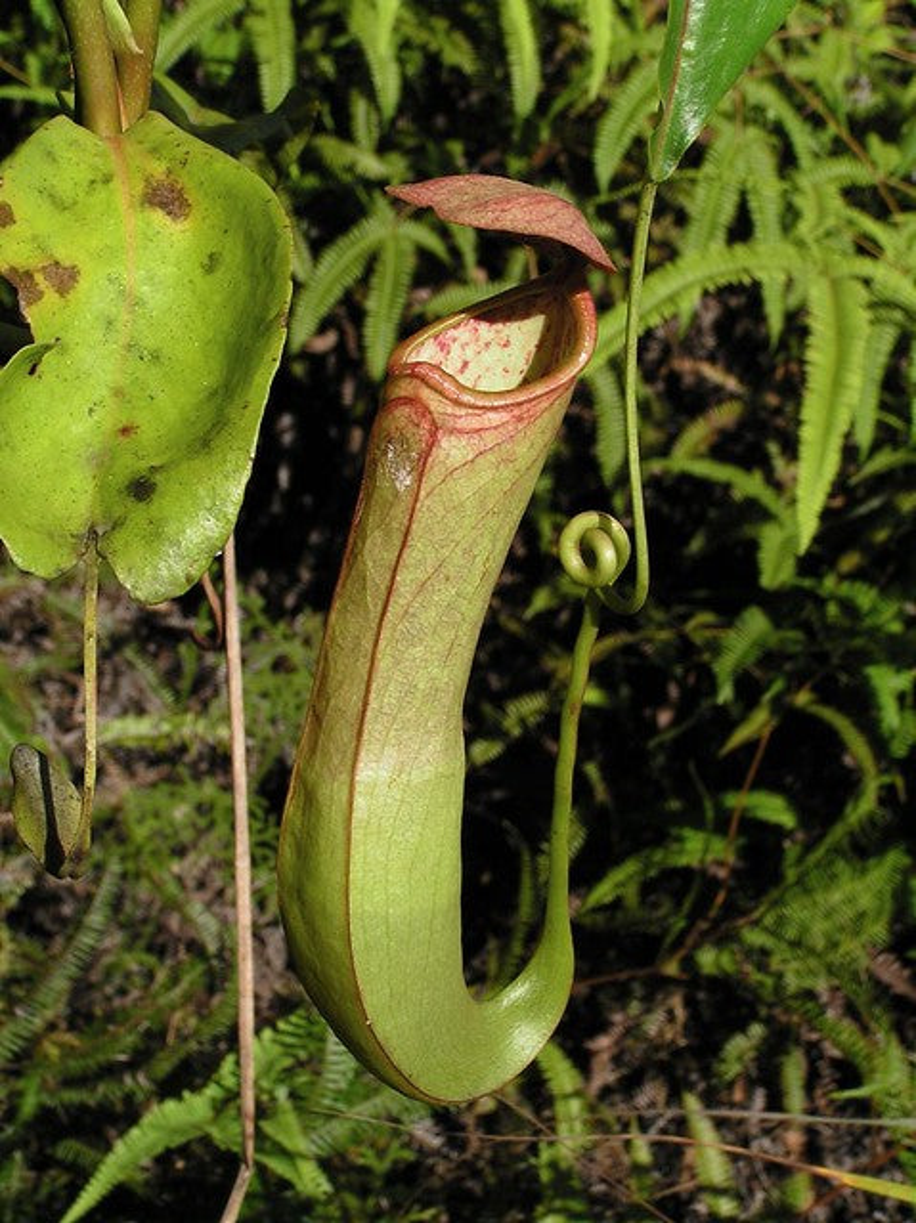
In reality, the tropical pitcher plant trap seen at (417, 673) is 4.4 cm wide.
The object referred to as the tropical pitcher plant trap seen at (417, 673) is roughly 15.3 cm long.
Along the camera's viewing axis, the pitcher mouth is 35.1 cm out.
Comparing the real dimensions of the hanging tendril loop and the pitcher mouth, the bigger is the pitcher mouth.
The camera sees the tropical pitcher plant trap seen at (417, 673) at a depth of 31.1 cm.
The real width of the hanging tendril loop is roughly 1.2 cm.
